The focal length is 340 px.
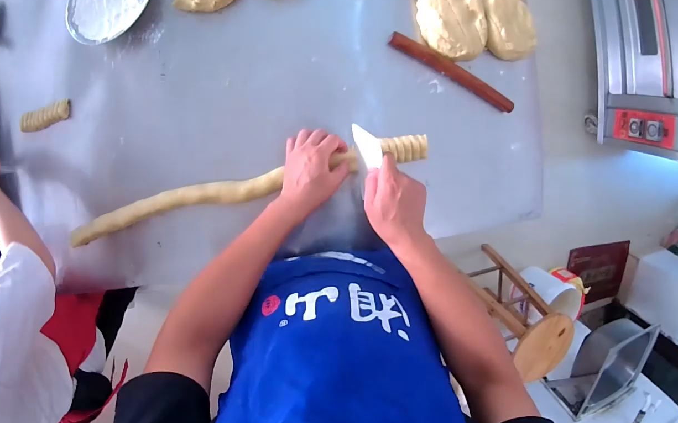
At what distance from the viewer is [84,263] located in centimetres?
58.9

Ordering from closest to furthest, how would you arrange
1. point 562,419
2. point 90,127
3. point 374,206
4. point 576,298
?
point 374,206 < point 90,127 < point 562,419 < point 576,298

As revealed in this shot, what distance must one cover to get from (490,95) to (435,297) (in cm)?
39.3

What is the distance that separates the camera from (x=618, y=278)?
1798mm

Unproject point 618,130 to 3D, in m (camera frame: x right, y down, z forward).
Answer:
(1.346, -0.415, 1.205)

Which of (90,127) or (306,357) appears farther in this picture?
(90,127)

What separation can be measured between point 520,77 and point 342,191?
0.462 m

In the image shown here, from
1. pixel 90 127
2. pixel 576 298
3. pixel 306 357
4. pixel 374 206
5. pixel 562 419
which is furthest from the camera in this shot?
pixel 576 298

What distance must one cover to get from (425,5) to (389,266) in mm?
472

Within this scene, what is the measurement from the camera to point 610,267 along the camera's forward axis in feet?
5.568

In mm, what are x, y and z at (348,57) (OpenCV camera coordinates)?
(16, -274, 565)

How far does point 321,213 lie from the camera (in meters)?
0.711

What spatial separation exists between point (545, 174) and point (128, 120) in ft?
6.399

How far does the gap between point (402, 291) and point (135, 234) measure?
494mm

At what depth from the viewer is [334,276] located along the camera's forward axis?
18.71 inches

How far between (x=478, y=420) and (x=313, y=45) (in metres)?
0.640

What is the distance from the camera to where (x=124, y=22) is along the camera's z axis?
456mm

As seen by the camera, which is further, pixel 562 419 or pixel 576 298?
pixel 576 298

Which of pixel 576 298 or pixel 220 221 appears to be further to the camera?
pixel 576 298

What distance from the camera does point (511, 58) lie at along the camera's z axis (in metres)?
0.573

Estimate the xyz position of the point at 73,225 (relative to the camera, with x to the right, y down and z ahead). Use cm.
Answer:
(-58.2, 2.2, 58.3)

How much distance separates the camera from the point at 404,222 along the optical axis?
477mm

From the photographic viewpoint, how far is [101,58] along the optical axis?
0.496 m
